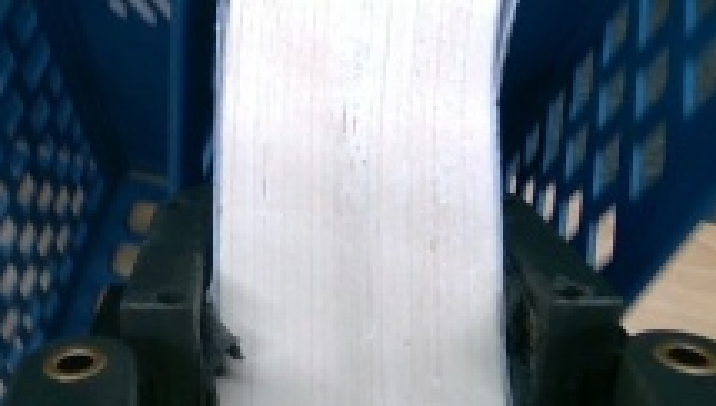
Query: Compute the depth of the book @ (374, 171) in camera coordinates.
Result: about 89 millimetres
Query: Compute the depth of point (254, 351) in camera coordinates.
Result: about 84 millimetres
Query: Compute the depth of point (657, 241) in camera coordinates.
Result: about 135 millimetres
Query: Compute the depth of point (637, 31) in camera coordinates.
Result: about 170 millimetres
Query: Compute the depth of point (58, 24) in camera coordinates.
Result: about 238 millimetres
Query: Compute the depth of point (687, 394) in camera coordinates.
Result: about 69 millimetres
